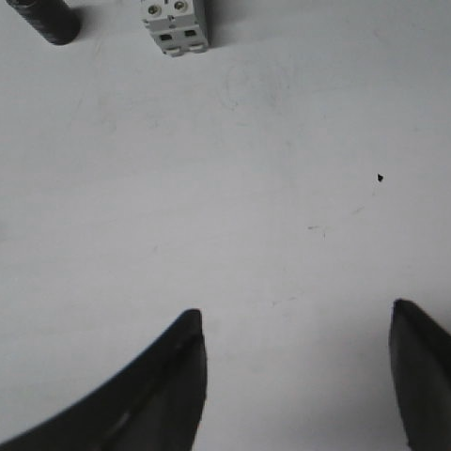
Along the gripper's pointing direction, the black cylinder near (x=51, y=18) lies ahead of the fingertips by 25.5cm.
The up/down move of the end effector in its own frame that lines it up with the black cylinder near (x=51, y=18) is 8.5cm up.
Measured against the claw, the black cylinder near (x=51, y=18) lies left.
